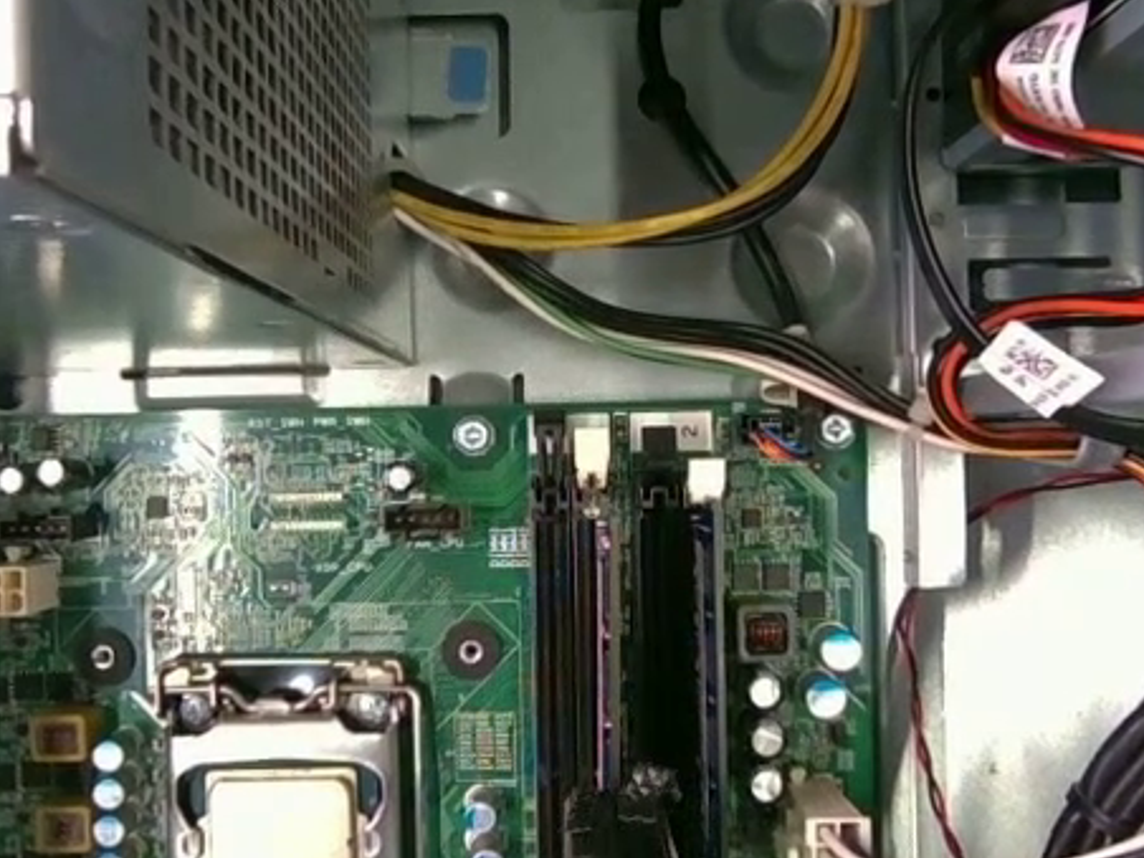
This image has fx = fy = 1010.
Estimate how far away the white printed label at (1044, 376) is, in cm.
12.7
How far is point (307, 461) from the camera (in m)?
0.204
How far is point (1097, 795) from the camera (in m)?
0.157
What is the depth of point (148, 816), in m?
0.199
